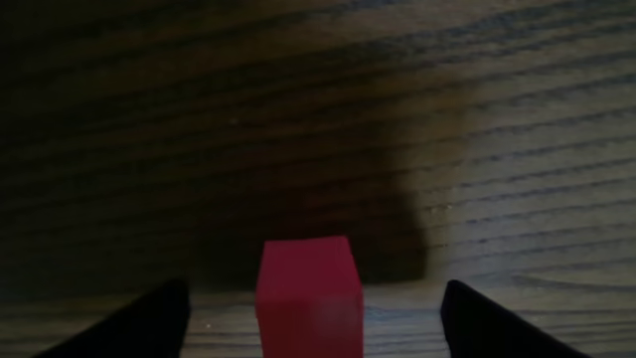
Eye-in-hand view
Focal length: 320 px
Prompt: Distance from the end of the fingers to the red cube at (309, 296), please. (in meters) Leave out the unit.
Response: 0.023

